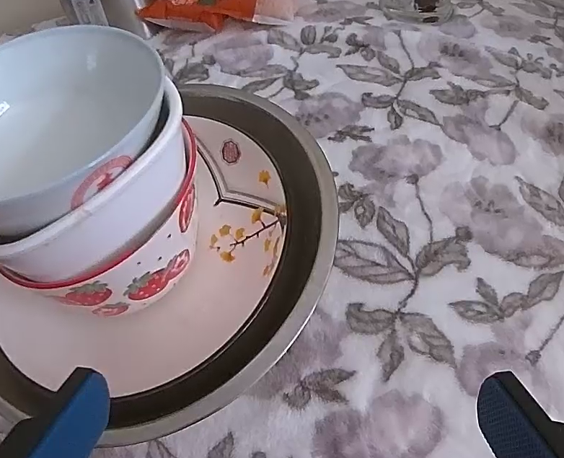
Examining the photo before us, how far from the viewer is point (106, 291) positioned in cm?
17.5

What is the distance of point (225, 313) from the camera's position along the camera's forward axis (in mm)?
208

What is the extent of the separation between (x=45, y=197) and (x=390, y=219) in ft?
0.69

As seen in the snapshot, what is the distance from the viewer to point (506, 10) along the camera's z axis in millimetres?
446

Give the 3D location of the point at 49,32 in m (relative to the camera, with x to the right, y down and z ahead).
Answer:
(-0.113, -0.096, 0.179)

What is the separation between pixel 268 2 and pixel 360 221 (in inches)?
10.83

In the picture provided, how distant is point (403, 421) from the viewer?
0.675ft

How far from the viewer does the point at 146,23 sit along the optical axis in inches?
17.65

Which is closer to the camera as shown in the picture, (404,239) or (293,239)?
(293,239)

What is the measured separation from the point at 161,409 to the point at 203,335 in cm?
3.7

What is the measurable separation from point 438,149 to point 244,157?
15.1cm

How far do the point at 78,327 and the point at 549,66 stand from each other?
467mm

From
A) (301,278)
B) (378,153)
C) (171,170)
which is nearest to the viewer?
(171,170)

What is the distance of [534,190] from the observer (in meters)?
0.28

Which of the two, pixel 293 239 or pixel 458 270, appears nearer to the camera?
pixel 293 239

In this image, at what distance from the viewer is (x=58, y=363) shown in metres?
0.18

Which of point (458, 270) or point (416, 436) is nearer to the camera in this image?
point (416, 436)

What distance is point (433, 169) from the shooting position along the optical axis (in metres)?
0.30

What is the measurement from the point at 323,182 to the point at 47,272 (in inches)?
5.37

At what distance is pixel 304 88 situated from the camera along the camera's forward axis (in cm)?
37.0

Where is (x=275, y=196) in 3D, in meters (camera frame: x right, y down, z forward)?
(-0.003, -0.017, 0.231)

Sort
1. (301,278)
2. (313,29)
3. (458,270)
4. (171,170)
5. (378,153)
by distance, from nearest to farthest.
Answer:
(171,170), (301,278), (458,270), (378,153), (313,29)

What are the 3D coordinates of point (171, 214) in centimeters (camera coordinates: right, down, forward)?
(-4.4, -0.6, 17.4)
